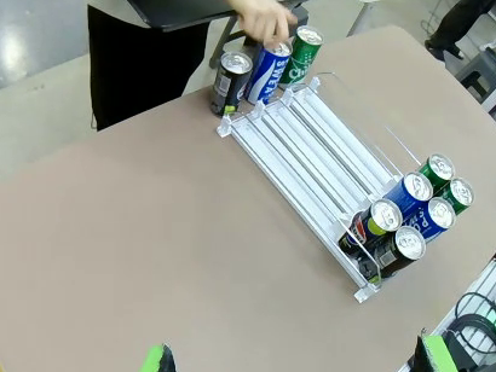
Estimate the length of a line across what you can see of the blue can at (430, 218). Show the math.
True size: about 5.1 cm
Opposite edges: (420, 206), (442, 232)
Size in pixels = sqrt((442 - 420)^2 + (232 - 206)^2) = 34 px
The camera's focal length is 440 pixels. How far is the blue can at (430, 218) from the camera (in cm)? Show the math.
Distance = focal length * true size / size in pixels = 440 * 5.1 / 34 = 66.0 cm
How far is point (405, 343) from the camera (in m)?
0.673
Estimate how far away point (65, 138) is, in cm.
163.4
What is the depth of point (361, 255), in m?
0.680
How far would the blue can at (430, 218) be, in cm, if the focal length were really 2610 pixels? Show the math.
Distance = focal length * true size / size in pixels = 2610 * 5.1 / 34 = 391.5 cm
